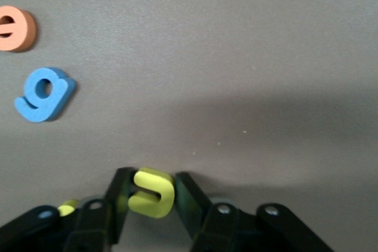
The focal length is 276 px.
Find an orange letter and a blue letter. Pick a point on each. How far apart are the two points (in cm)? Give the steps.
Orange letter: pixel (11, 28), depth ≈ 15.7 cm
Blue letter: pixel (44, 94), depth ≈ 16.2 cm
Difference across the image ≈ 4.2 cm
Depth difference = 16.2 − 15.7 = 0.5 cm
Total distance = √(difference across the image² + depth difference²) = √(4.2² + 0.5²) = 4.2 cm
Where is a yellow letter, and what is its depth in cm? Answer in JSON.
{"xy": [165, 192], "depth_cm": 14.9}
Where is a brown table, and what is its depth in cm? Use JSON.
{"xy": [244, 21], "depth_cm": 14.6}
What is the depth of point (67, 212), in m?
0.155
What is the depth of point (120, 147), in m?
0.159
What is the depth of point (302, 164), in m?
0.145
